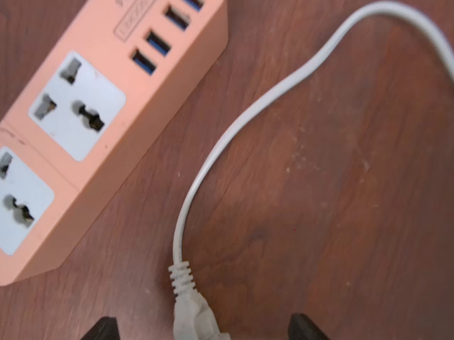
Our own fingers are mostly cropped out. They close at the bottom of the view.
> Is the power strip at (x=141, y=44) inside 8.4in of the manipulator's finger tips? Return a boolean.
true
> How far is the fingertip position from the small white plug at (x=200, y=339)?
Around 13mm to the small white plug at (x=200, y=339).
